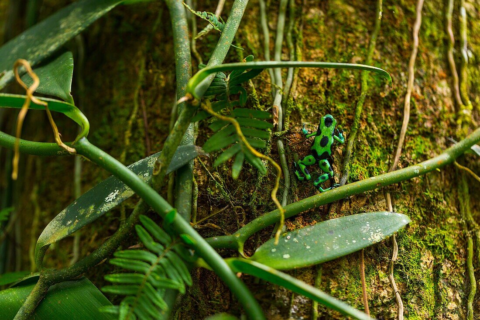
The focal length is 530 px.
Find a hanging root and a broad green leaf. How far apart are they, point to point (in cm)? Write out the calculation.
Hanging root: pixel (258, 154), depth ≈ 23.5 cm
Broad green leaf: pixel (274, 63), depth ≈ 23.1 cm
Offset across the image ≈ 4.0 cm
Depth offset = 23.5 - 23.1 = 0.4 cm
Total distance = √(offset across the image² + depth offset²) = √(4.0² + 0.4²) = 4.0 cm
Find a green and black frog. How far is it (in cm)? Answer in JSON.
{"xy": [320, 152], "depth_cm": 29.3}
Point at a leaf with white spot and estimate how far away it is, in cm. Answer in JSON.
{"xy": [105, 197], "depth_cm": 27.0}
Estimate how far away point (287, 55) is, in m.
0.347
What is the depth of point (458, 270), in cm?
31.2
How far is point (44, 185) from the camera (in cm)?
39.3
